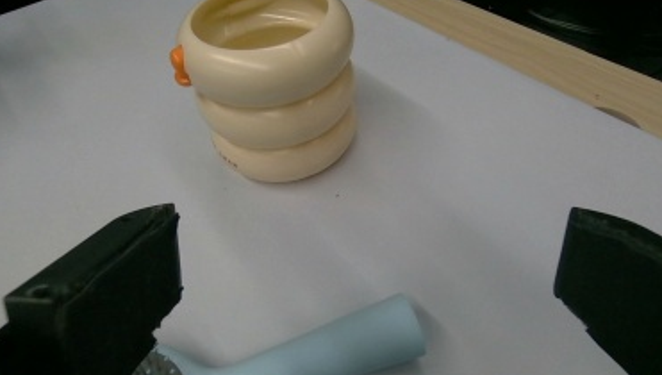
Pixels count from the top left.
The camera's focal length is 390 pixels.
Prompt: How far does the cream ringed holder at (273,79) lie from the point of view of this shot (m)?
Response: 0.196 m or so.

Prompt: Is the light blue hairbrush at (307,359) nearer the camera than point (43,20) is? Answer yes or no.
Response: yes

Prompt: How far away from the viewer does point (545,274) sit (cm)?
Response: 21.5 cm from the camera.

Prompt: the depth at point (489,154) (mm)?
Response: Roughly 271 mm.

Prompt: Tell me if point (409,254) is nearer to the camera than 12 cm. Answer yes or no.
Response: no

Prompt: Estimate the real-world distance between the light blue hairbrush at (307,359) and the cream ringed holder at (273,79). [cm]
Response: It's about 13.7 cm.

